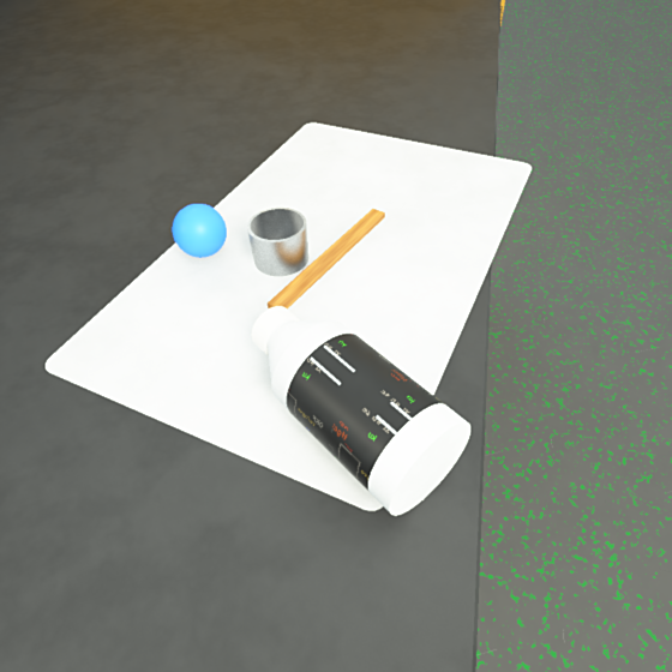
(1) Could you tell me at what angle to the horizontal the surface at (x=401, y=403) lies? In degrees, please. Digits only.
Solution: 3
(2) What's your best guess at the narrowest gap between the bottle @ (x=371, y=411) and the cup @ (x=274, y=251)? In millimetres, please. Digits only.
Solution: 75
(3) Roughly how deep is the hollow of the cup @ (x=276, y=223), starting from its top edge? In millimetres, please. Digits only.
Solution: 31
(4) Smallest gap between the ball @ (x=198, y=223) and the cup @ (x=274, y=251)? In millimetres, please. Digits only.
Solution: 21
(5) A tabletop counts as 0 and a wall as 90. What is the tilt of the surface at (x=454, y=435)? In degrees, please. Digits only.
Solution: 90
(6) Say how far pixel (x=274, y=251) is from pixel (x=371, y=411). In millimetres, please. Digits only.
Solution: 185
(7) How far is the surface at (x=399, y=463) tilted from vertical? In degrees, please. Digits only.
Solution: 48
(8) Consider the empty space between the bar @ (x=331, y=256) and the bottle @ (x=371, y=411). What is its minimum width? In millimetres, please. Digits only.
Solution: 37
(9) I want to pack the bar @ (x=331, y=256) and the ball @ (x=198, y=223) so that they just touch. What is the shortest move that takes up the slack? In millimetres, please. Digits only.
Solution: 68
